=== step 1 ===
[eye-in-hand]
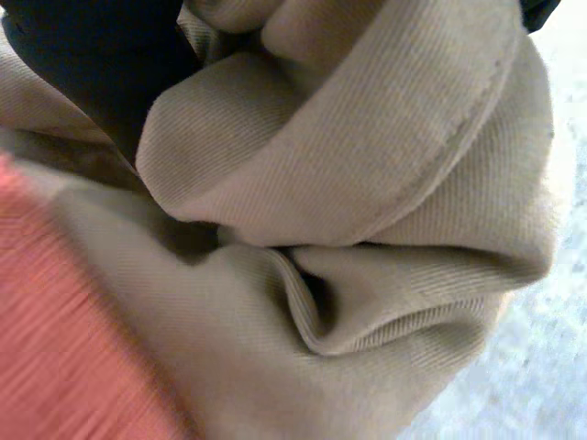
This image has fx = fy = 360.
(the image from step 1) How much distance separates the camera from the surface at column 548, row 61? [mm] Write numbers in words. five hundred twenty-seven millimetres
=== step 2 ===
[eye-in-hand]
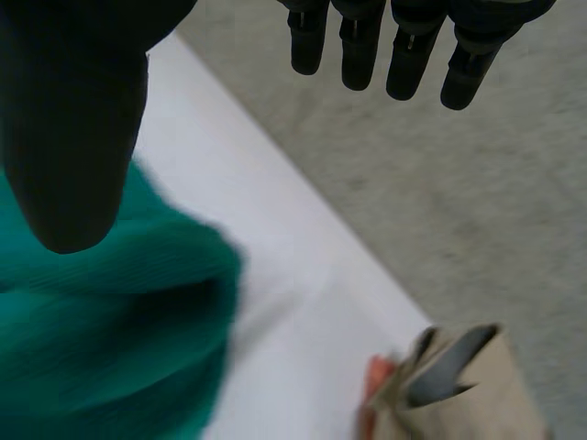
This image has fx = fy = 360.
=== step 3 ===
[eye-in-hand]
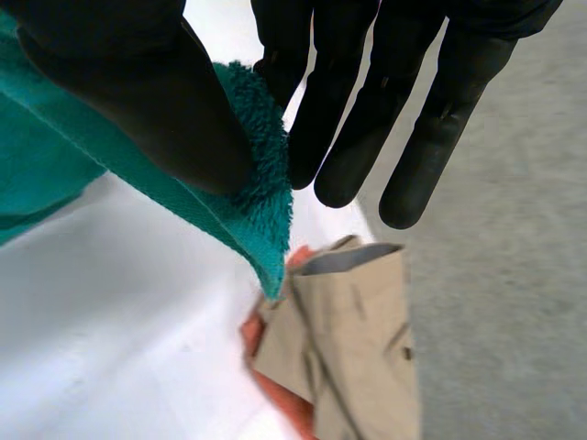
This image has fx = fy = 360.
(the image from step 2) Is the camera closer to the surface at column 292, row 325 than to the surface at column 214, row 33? yes
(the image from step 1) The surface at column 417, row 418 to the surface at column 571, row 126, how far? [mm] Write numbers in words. four hundred thirty-five millimetres
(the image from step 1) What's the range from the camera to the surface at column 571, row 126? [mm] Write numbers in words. four hundred ninety millimetres
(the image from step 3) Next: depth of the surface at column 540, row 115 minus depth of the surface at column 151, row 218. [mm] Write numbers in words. two hundred four millimetres
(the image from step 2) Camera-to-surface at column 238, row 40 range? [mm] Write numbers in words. seven hundred twenty-one millimetres
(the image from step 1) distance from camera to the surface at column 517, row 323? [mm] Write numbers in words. four hundred eighteen millimetres
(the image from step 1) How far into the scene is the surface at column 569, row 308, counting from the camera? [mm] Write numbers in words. four hundred sixteen millimetres
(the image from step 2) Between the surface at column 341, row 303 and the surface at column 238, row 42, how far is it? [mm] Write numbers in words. five hundred fifty-five millimetres
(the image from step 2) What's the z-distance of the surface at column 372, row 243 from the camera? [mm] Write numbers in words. six hundred seventy-nine millimetres
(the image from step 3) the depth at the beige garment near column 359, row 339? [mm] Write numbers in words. three hundred forty-nine millimetres
